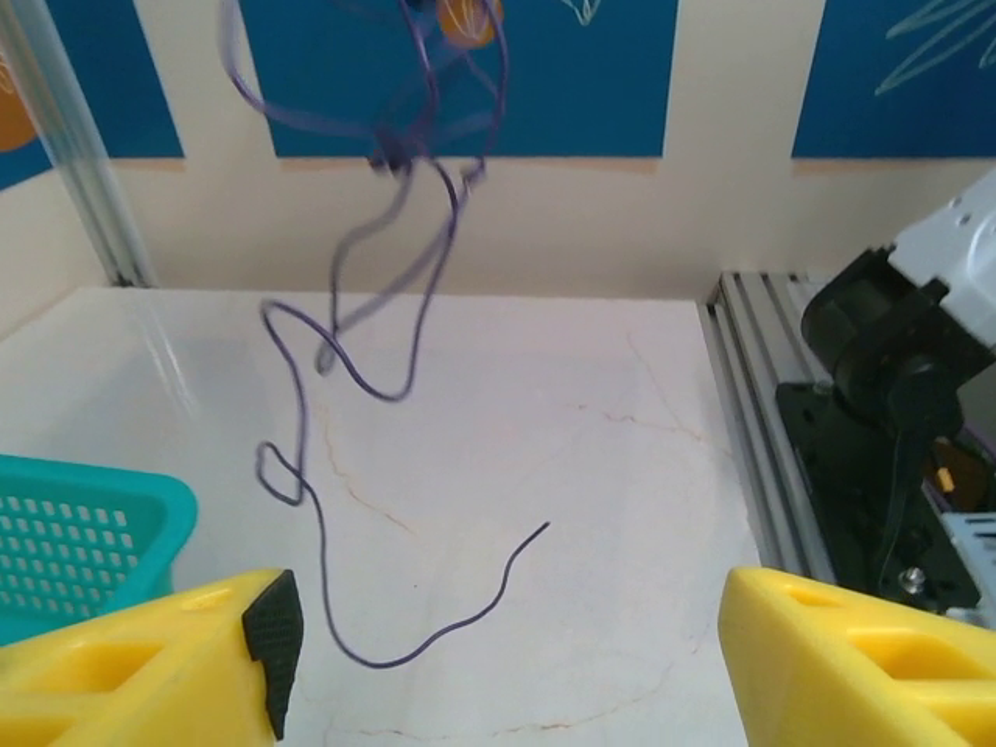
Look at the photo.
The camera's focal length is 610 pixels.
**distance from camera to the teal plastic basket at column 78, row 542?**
12.3 inches or so.

